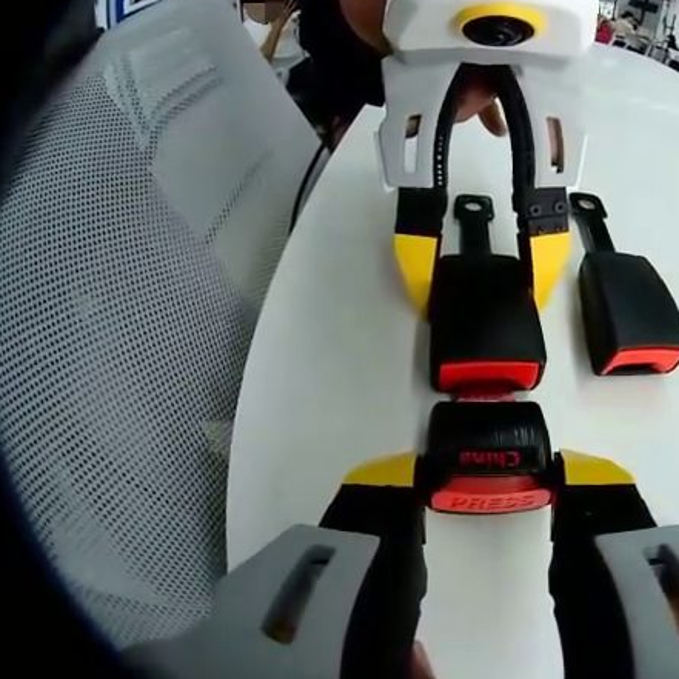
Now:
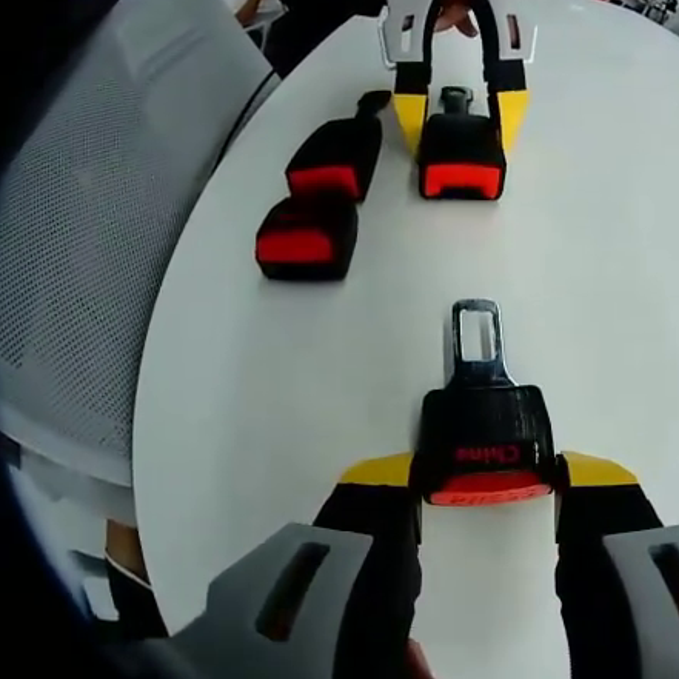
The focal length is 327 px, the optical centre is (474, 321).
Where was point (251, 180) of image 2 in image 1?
[334, 322]
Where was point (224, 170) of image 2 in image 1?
[282, 291]
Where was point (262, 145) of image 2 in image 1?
[332, 258]
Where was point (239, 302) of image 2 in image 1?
hidden
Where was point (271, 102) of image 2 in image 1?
[325, 184]
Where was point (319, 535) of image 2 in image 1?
on the gripper
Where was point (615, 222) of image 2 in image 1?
out of view
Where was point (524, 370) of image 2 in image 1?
out of view
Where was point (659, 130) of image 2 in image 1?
out of view
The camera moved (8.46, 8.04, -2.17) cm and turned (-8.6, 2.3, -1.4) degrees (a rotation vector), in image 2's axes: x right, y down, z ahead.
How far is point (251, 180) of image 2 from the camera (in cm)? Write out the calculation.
In image 1: (334, 322)
Lens distortion: too large to triangulate
Depth by eye ≈ 19.0 cm
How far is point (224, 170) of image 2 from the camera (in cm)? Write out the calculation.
In image 1: (282, 291)
Lens distortion: too large to triangulate
Depth by eye ≈ 19.5 cm
